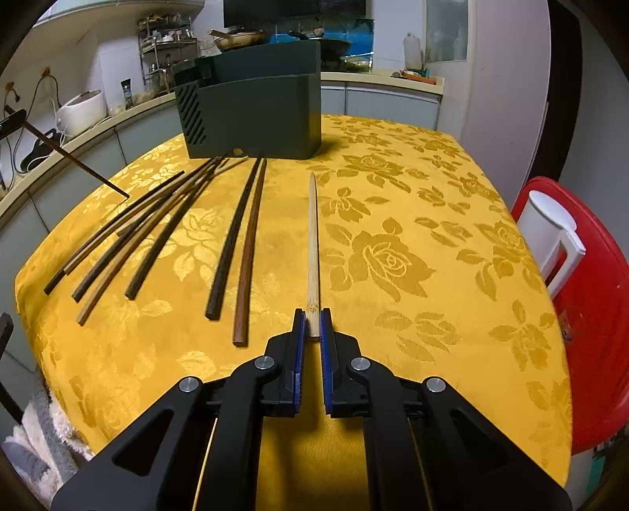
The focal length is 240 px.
Say the depth of the point at 349,225. A rough figure will do.
Answer: Depth: 8 inches.
For the point at 234,168 and the point at 473,280, how much farther from the camera is the first? A rough figure will do.
Answer: Just about 5 inches.
I want the depth gap: how far behind the point at 352,375 is the point at 311,293? A rough figure will do.
Answer: Roughly 3 inches farther from the camera.
Determine the distance from the point at 217,173 to the point at 311,293. A rough figure will do.
Answer: They're about 9 inches apart.
